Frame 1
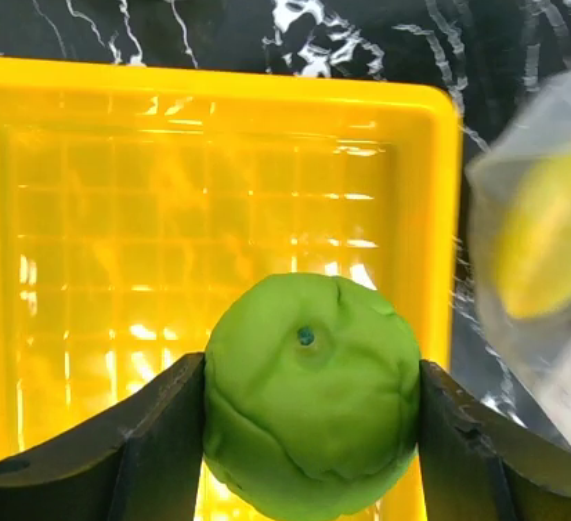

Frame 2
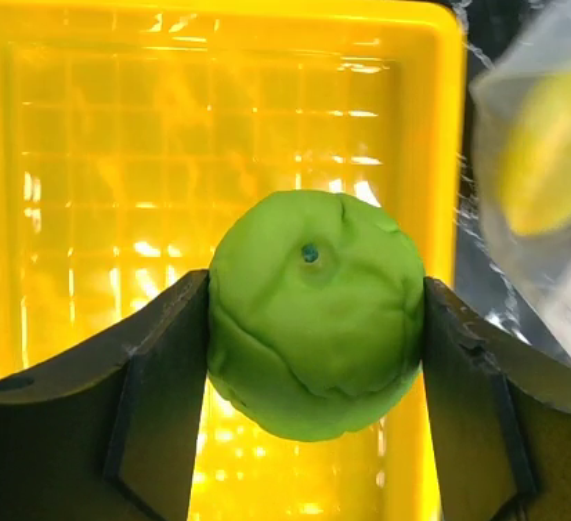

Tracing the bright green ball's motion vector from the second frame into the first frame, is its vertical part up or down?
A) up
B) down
B
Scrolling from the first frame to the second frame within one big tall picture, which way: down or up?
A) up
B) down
B
